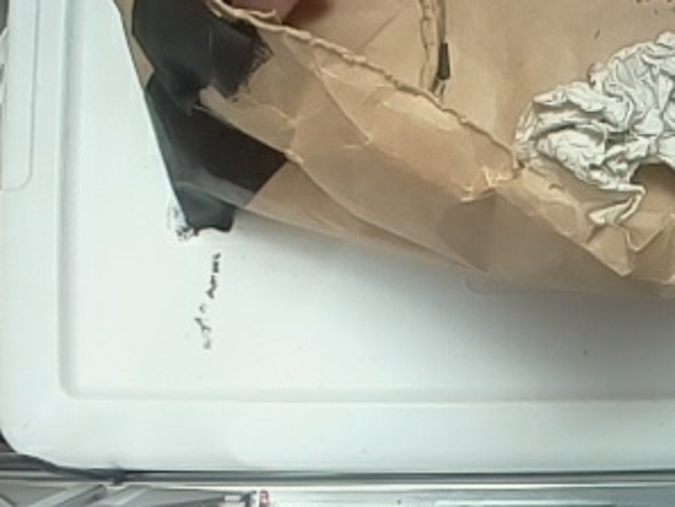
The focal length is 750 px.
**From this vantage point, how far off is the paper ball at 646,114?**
10.0 inches

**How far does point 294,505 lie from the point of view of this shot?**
11.1 inches

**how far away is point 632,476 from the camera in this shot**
10.4 inches

